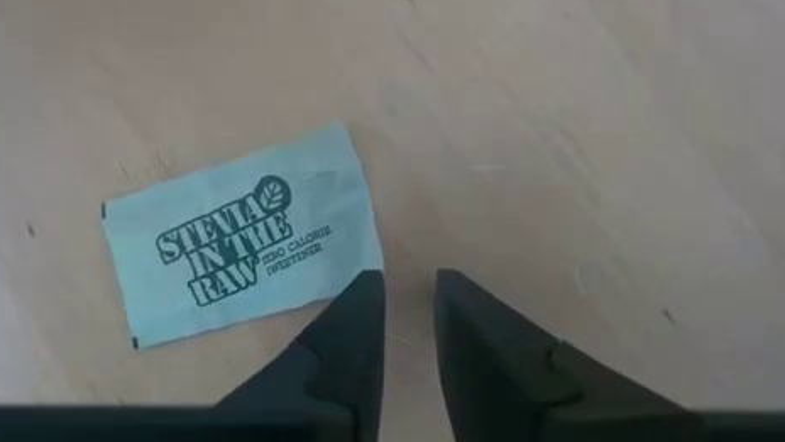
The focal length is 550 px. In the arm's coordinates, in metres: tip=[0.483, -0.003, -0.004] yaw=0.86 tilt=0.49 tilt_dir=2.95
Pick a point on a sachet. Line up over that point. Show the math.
Sachet: pixel (361, 244)
Spot straight below the gripper: (410, 313)
Gap right in the picture ≈ -0.010 m
Gap up in the picture ≈ 0.014 m
Picture right, in the arm's axes = (cos(yaw), sin(yaw)) = (cos(0.86), sin(0.86)) = (0.652, 0.758)
Picture up, in the arm's axes = (-sin(yaw), cos(yaw)) = (-0.758, 0.652)
Move = gap right × picture right + gap up × picture up = -0.010 × (0.652, 0.758) + 0.014 × (-0.758, 0.652) = (-0.017, 0.002) m
New position = tip + move = (0.483, -0.003) + (-0.017, 0.002) = (0.466, -0.001) m
Length of the move = √((-0.017)² + 0.002²) = 0.017 m
Lined up before the move (within 0.02 m)? 0.017 < 0.02, so yes
